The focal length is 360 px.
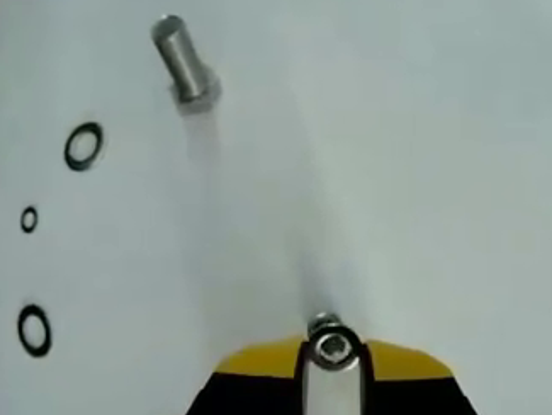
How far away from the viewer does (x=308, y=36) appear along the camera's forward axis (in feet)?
0.759

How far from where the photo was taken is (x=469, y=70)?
21.6 cm

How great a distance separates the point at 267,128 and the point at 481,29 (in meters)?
0.190

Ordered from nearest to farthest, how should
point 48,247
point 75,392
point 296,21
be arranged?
point 75,392
point 48,247
point 296,21

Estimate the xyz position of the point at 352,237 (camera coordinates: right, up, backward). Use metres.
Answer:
(0.041, -0.016, -0.193)

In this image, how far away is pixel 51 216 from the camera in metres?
0.212

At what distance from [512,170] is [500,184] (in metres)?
0.015

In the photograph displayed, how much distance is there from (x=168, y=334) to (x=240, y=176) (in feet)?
0.326

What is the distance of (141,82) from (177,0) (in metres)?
0.083

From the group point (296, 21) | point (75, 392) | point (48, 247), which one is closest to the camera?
point (75, 392)

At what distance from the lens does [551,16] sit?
0.228 meters

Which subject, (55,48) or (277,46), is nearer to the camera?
(277,46)

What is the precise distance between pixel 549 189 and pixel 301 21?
8.33 inches

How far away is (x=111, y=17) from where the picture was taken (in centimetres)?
25.5

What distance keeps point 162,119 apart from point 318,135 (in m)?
0.102

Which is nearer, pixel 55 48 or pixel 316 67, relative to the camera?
pixel 316 67

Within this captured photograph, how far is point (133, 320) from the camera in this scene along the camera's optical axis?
190mm

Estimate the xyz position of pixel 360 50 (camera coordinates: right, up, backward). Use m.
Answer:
(0.056, 0.108, -0.225)

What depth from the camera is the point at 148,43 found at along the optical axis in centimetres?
24.2

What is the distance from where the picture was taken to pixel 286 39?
0.232 meters

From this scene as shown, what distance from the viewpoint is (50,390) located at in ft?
0.595

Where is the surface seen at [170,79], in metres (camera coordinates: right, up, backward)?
(-0.074, 0.087, -0.230)
